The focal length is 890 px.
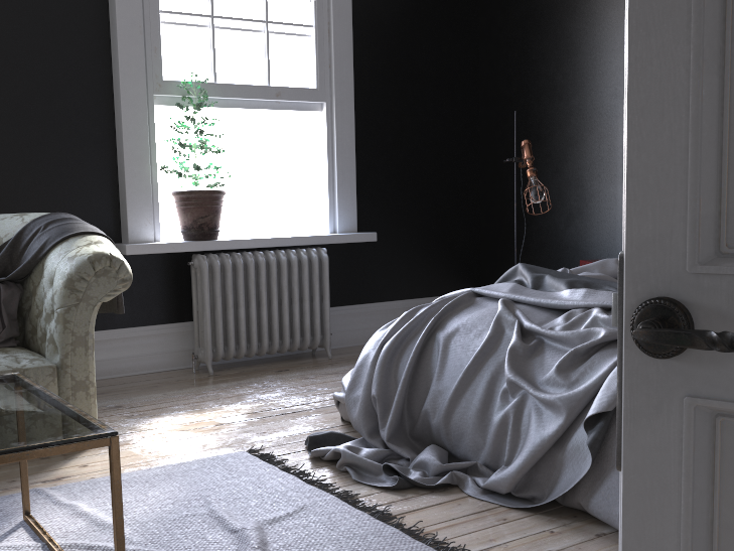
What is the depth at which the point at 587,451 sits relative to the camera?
3.14 meters

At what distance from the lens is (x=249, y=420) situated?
4.77 m

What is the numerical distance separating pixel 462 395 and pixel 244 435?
50.0 inches

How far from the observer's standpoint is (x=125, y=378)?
19.7 ft

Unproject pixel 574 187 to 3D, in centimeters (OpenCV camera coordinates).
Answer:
(160, -67, 696)

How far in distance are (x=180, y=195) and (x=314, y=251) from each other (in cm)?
106

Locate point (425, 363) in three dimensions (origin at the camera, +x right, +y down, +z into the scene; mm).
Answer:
(265, 399, 4050)

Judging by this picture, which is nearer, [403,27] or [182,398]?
[182,398]

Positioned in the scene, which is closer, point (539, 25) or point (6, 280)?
point (6, 280)

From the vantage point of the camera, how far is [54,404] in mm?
2689

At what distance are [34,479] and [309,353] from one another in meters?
3.24

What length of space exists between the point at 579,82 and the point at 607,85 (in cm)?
28

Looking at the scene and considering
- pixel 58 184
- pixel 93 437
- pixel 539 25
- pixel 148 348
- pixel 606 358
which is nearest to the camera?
pixel 93 437

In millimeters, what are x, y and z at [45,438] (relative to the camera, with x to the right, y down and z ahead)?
(-834, 423, 2287)

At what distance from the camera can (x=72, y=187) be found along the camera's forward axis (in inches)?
231

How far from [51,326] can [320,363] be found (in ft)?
8.01

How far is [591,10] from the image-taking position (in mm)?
6725

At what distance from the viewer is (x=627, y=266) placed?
3.84 ft

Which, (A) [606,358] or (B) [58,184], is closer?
(A) [606,358]

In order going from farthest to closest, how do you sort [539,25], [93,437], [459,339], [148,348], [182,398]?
[539,25], [148,348], [182,398], [459,339], [93,437]

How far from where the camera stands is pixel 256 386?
5654mm

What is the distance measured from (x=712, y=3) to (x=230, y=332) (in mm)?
5286

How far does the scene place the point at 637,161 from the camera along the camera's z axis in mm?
1152
